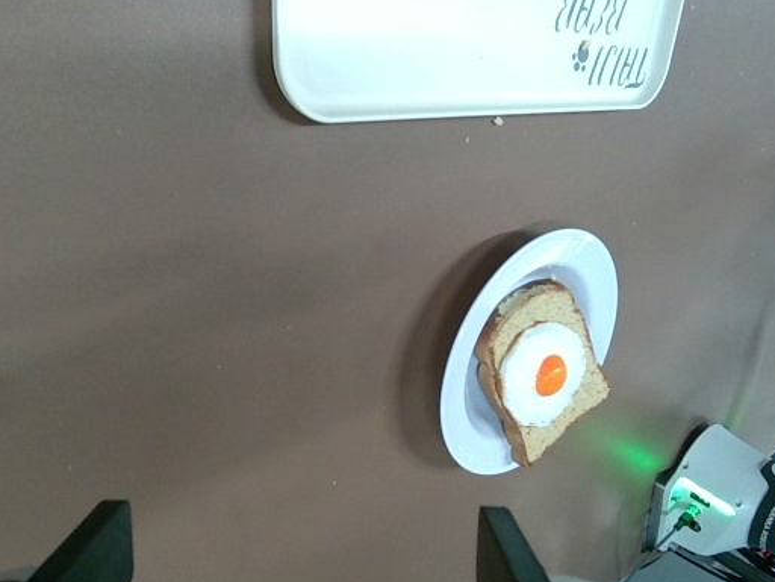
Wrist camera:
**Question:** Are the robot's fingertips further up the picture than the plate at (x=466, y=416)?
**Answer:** No.

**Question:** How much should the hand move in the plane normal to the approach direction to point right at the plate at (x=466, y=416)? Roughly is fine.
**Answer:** Go 0.11 metres to the right and 0.04 metres down.

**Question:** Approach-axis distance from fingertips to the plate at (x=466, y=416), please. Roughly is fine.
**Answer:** 0.30 metres.

